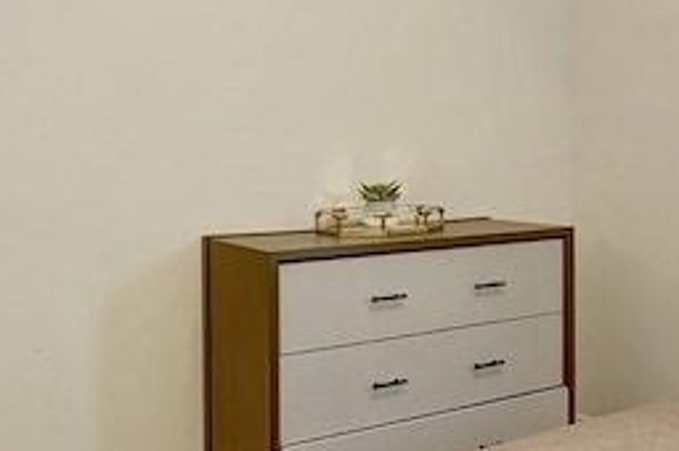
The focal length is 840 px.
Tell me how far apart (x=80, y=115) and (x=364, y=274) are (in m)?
0.93

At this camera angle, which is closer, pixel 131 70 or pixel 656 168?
pixel 131 70

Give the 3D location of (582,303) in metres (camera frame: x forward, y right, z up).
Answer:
(3.44, 0.97, -0.31)

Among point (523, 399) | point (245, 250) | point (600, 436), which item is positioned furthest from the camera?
point (523, 399)

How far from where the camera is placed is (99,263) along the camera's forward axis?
7.99 ft

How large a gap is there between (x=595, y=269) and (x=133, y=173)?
6.18 ft

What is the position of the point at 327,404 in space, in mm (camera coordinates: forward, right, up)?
(2384, -35, -493)

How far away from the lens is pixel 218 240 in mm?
2574

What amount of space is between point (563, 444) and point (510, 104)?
1841 mm

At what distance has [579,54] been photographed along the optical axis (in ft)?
11.0

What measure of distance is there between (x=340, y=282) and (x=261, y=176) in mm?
520

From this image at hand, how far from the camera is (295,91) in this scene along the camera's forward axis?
275 centimetres

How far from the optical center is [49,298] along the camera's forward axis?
7.76 feet

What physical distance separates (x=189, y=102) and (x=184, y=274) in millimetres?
527

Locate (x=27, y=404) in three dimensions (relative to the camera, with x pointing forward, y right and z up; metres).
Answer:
(2.36, -0.87, -0.49)

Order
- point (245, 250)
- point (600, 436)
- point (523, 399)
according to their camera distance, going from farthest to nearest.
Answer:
point (523, 399) > point (245, 250) > point (600, 436)

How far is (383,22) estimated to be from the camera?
2914mm

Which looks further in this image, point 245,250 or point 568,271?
point 568,271

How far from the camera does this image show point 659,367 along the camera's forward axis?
3139mm

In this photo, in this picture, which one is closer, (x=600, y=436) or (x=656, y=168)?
(x=600, y=436)

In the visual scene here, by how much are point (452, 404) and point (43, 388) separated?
1200 millimetres

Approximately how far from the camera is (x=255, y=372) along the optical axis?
92.1 inches

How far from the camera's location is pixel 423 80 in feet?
9.93
